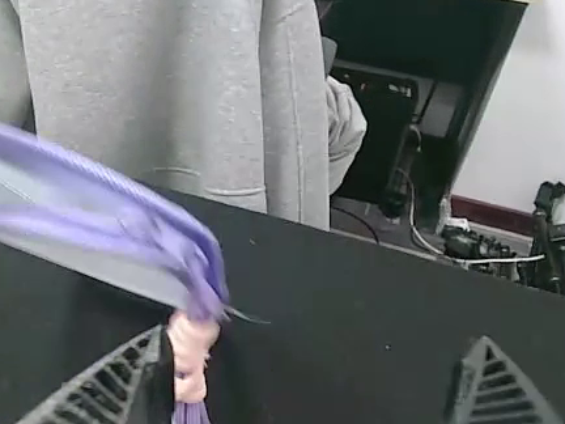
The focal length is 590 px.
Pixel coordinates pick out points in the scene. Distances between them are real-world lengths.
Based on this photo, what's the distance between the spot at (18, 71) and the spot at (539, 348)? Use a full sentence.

The distance separating the spot at (18, 71) and the spot at (539, 348) is roughly 62.5 centimetres.

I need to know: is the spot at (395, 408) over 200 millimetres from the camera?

yep

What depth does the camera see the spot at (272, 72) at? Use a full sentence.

The depth of the spot at (272, 72) is 66.7 centimetres.

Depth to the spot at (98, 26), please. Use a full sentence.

The spot at (98, 26) sits 59.7 centimetres from the camera.

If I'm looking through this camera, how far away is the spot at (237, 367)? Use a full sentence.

The distance from the camera to the spot at (237, 367) is 34.4 centimetres.

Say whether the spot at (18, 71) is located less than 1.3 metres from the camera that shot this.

yep

